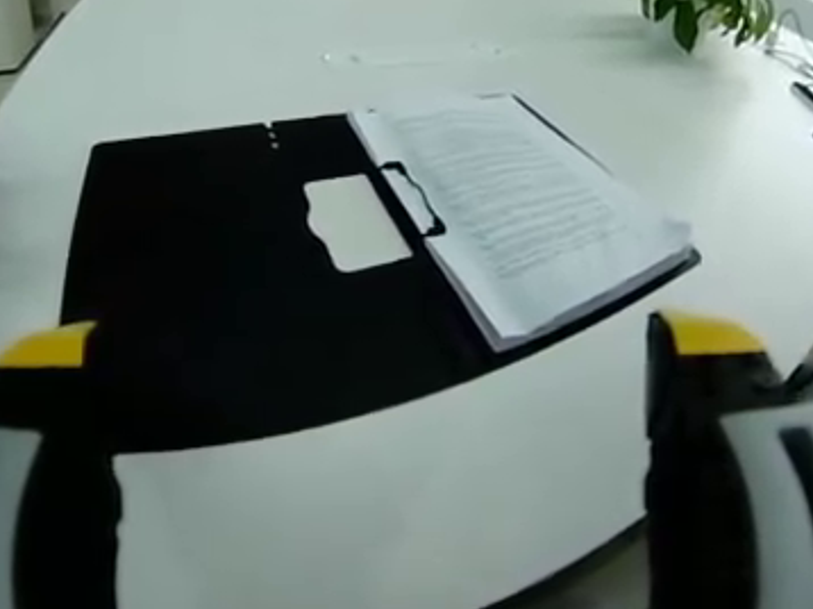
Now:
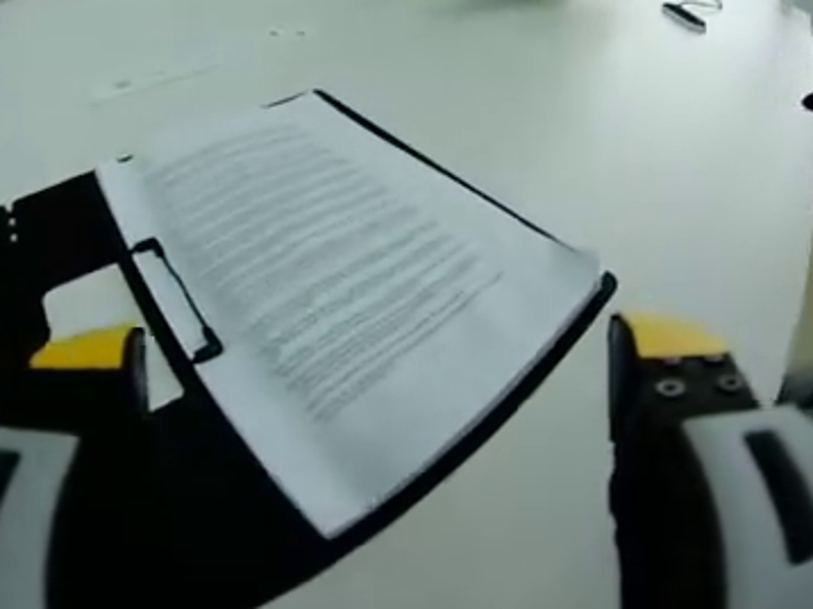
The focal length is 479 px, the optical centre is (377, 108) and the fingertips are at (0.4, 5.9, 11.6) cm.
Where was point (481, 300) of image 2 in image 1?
[614, 236]
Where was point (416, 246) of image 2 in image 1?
[577, 199]
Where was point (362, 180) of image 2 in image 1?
[545, 155]
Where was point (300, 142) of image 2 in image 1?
[503, 124]
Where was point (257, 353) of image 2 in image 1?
[470, 235]
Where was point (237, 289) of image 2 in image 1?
[459, 199]
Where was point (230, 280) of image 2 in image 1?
[455, 193]
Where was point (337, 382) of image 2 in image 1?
[520, 259]
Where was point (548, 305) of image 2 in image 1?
[653, 250]
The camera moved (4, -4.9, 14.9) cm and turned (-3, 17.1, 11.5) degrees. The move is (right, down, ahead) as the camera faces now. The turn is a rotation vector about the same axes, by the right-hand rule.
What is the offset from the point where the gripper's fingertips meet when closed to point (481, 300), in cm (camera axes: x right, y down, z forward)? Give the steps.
Match in image 1: (614, 236)
Lens distortion: significant, but it mostly cancels in the depth
Corrected for the turn = (614, 236) rotated by (3, -17.1, -11.5) degrees = (470, 168)
Shift in y = 168 - 300 = -132 px
Pixels from centre = 168 - 108 = 60 px
Depth = (focal length * move down - pixels from centre * move ahead) / shift = (479 * (-4.9) - 60 * 14.9) / (-132) = (-2347.1 - 894) / (-132) = -3241.1 / (-132) = 24.6 cm
Right of the camera ≈ 5.7 cm
Down from the camera ≈ 10.6 cm
From the fingertips = (right, down, depth) - fingertips = (5.7, 10.6, 24.6) - (0.4, 5.9, 11.6) = (5.3, 4.7, 13.0) cm
Between the fingers? no
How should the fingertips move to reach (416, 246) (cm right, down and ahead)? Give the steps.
Match in image 1: (577, 199)
Lens distortion: significant, but it mostly cancels in the depth
Corrected for the turn = (577, 199) rotated by (3, -17.1, -11.5) degrees = (434, 143)
Shift in y = 143 - 246 = -103 px
Pixels from centre = 143 - 108 = 35 px
Depth = (focal length * move down - pixels from centre * move ahead) / shift = (479 * (-4.9) - 35 * 14.9) / (-103) = (-2347.1 - 521.5) / (-103) = -2868.6 / (-103) = 27.9 cm
Right of the camera ≈ 2.4 cm
Down from the camera ≈ 8.3 cm
From the fingertips = (right, down, depth) - fingertips = (2.4, 8.3, 27.9) - (0.4, 5.9, 11.6) = (2.0, 2.4, 16.3) cm
Between the fingers? no
